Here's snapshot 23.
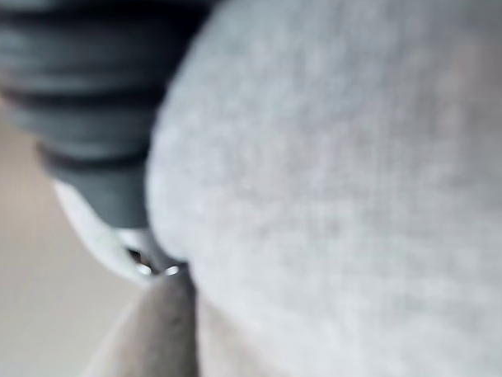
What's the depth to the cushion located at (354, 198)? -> roughly 0.066 meters
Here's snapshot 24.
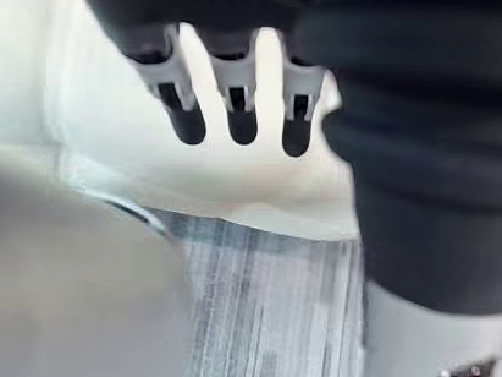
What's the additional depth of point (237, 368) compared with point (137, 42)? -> roughly 0.485 meters
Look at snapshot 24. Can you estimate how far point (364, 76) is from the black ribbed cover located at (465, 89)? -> roughly 0.012 meters
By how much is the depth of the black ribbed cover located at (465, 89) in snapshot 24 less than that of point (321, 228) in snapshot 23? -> 0.033 meters
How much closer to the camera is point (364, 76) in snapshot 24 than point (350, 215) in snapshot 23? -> 0.022 meters
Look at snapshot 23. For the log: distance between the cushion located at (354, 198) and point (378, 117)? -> roughly 0.020 meters
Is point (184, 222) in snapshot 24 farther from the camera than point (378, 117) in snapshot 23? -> yes
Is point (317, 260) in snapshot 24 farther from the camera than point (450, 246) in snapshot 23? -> yes
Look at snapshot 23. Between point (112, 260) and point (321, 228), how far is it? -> roughly 0.094 meters
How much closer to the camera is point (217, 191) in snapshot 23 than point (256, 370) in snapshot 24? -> 0.494 meters
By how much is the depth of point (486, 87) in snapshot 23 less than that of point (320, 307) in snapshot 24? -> 0.582 meters
